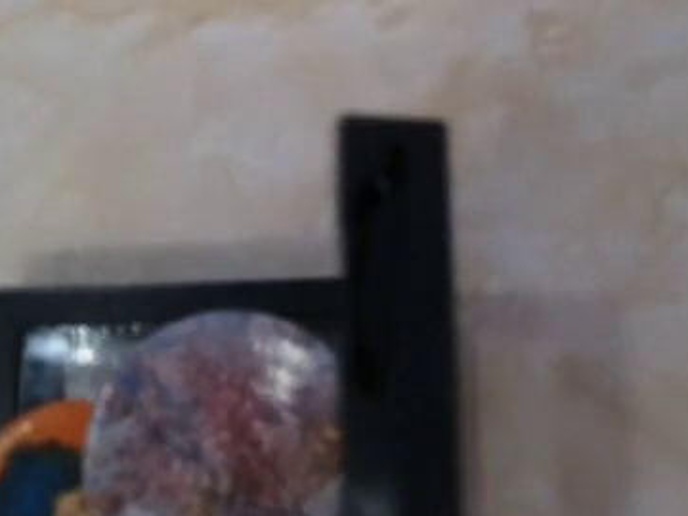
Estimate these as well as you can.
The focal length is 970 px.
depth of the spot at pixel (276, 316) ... 154 mm
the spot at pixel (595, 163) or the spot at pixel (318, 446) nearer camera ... The spot at pixel (318, 446)
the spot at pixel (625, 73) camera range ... 168 mm
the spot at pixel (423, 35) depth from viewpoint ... 173 mm
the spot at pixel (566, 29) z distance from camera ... 171 mm
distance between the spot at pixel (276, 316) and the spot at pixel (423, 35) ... 58 mm
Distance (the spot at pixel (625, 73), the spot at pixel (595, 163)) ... 18 mm
